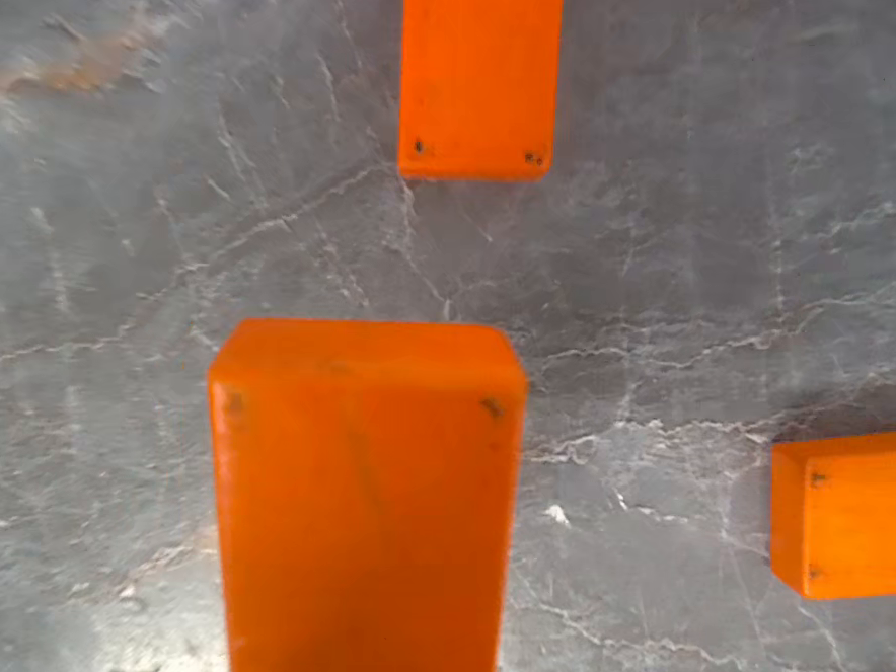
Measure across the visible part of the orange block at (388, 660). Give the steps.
True span ≈ 2.9 cm
Opposite edges: (228, 656), (496, 663)
Span in pixels = √((496 - 228)² + (663 - 656)²) = 268 px
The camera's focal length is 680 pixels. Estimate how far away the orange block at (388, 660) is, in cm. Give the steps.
Depth = focal length × true span / span in pixels = 680 × 2.9 / 268 = 7.4 cm
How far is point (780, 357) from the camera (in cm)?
14.8
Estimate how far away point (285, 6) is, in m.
0.14
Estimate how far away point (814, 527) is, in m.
0.14
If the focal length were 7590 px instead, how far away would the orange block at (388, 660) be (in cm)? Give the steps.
Depth = focal length × true span / span in pixels = 7590 × 2.9 / 268 = 82.1 cm
